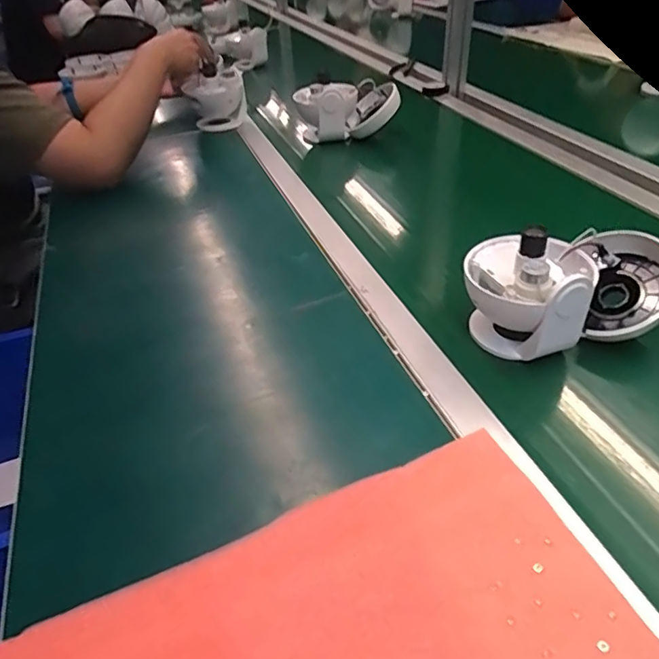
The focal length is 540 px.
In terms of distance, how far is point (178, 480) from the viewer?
0.45m

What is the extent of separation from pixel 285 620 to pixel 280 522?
0.224 feet

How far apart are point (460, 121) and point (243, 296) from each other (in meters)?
0.85

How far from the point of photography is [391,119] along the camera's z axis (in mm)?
964

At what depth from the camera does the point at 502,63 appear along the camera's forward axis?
164.1 cm

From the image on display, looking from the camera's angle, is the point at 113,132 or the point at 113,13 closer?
the point at 113,132

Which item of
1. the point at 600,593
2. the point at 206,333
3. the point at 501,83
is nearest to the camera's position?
the point at 600,593

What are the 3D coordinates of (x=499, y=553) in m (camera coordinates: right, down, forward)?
(0.113, 0.150, 0.356)

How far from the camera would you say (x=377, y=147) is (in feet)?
3.29

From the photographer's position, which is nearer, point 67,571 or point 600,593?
point 600,593

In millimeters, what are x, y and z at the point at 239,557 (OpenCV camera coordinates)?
(-61, 156, 365)

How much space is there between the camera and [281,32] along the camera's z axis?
2.08 metres

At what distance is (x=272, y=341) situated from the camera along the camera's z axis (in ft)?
1.90

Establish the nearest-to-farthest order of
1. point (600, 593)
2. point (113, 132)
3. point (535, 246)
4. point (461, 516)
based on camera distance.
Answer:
point (600, 593) < point (461, 516) < point (535, 246) < point (113, 132)

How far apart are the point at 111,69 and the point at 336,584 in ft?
4.68

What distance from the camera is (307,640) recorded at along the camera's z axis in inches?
12.69

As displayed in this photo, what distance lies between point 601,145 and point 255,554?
915 mm

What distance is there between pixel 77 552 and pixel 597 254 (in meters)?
0.55

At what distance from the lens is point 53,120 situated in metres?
0.87

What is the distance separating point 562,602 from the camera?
0.33 m

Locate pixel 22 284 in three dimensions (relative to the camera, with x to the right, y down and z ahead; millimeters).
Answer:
(-539, -79, 949)

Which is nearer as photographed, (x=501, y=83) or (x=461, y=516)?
(x=461, y=516)

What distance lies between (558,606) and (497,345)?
259mm
